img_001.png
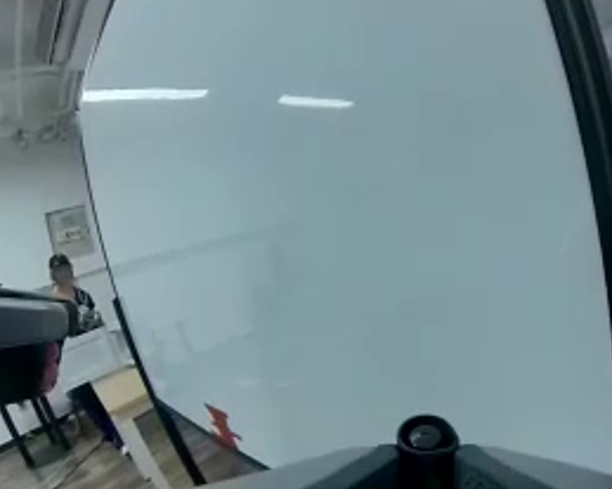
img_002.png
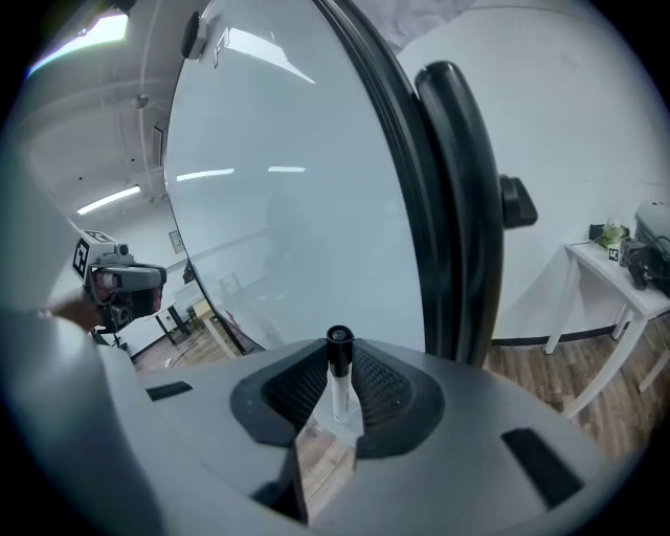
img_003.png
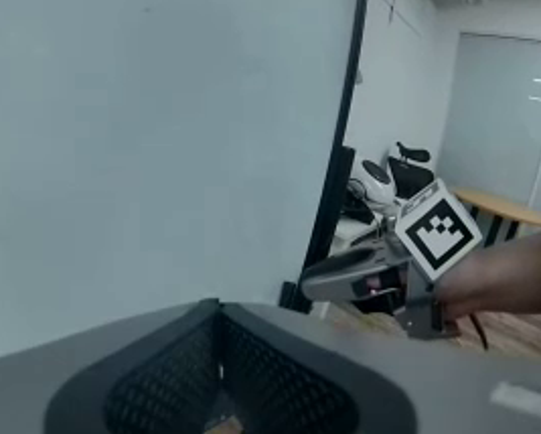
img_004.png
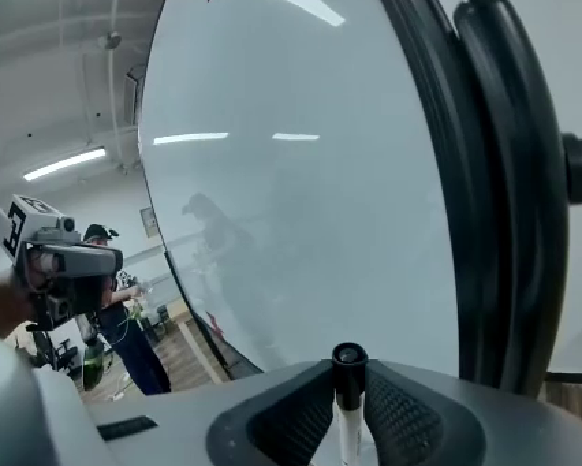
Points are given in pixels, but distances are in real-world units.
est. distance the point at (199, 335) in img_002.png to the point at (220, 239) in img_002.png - 135 inches.
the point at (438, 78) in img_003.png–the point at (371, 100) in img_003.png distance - 59 inches.
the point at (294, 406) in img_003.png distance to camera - 3 inches.
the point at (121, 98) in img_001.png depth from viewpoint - 26 inches.
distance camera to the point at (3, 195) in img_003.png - 5 inches.
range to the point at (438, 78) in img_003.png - 123 inches.
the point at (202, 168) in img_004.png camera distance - 10 inches.
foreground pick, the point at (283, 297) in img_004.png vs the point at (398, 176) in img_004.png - The point at (398, 176) in img_004.png.
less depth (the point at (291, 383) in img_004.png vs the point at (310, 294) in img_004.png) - The point at (291, 383) in img_004.png.
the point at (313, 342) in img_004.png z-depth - 7 inches.
